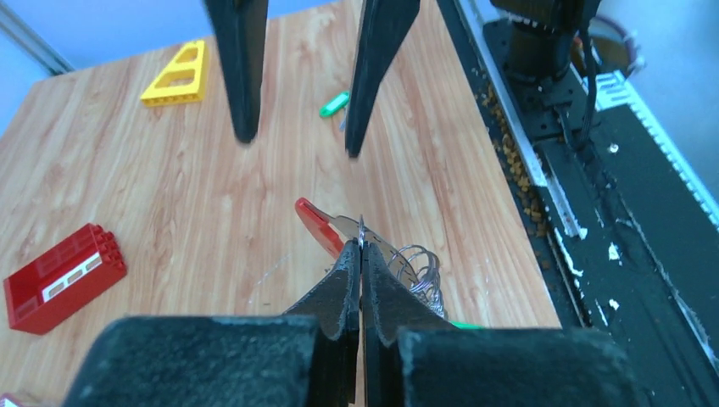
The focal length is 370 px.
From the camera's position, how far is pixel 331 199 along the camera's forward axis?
0.38m

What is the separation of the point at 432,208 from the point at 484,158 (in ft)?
0.25

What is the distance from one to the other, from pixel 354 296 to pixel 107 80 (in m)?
0.70

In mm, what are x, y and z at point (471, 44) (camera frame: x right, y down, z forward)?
(143, -219, 493)

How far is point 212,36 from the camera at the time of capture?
606 millimetres

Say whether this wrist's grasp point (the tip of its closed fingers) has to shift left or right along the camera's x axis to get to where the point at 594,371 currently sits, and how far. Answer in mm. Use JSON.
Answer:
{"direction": "right", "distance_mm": 21}

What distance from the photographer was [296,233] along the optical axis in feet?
1.21

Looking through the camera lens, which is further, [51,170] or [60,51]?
[60,51]

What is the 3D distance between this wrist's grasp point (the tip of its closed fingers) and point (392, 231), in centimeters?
20.2

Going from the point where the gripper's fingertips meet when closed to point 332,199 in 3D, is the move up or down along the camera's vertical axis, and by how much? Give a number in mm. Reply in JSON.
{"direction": "up", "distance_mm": 25}

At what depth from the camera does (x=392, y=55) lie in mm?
121

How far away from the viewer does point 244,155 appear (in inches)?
17.41

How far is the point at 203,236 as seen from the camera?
39.1 cm

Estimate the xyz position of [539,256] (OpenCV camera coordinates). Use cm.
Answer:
(15.5, 4.4, 32.6)

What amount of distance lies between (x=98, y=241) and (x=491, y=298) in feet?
1.29

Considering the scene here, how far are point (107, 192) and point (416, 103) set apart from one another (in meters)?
0.40

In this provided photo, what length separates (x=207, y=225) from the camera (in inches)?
15.69

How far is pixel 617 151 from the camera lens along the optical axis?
1.111 ft

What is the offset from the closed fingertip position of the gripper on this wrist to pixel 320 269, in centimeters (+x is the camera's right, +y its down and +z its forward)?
(-4.2, 4.1, 19.4)

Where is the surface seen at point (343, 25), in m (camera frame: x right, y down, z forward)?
(-0.033, -0.269, 0.542)

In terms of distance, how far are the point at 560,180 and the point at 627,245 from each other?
7.9cm

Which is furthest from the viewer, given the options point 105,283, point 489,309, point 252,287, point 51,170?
point 51,170

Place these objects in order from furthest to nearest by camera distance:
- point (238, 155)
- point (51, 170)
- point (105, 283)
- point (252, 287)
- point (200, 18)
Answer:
1. point (200, 18)
2. point (51, 170)
3. point (238, 155)
4. point (105, 283)
5. point (252, 287)

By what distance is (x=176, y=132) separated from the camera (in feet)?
1.61

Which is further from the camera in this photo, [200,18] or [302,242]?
[200,18]

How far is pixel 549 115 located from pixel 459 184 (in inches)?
4.75
